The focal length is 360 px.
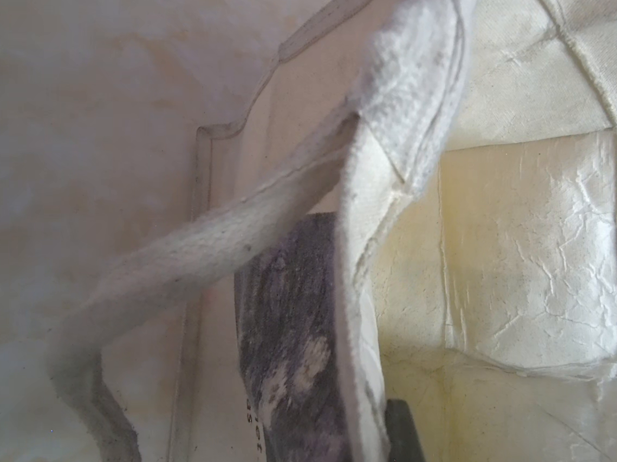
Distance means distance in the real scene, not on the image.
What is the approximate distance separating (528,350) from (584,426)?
2.15 inches

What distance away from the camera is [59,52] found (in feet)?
1.064

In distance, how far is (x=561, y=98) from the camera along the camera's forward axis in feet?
0.554

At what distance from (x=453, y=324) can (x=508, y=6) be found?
0.228 m

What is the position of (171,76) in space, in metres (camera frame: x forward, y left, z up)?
(0.356, 0.118, 0.131)

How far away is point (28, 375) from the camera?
26.4cm

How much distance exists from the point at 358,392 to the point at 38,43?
0.367 meters

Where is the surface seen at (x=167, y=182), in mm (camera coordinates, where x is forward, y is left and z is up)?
(328, 111, 39)

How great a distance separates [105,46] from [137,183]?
0.380 ft

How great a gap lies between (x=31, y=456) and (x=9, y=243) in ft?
0.406

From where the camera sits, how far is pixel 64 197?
0.298 m

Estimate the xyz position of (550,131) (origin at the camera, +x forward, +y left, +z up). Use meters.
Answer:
(0.197, -0.148, 0.057)

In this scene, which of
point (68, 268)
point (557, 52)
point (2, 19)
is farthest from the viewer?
point (2, 19)

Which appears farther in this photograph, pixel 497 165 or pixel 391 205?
pixel 497 165

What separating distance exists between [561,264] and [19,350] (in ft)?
1.157

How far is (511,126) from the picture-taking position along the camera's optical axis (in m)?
0.206

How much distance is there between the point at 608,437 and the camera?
20.8cm

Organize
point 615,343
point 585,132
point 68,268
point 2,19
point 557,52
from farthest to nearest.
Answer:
point 2,19, point 68,268, point 615,343, point 585,132, point 557,52

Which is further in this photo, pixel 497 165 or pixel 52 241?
pixel 52 241

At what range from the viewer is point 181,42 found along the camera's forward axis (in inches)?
14.51

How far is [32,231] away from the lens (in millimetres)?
285

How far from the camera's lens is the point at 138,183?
12.59 inches

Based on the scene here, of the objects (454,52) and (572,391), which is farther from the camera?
(572,391)
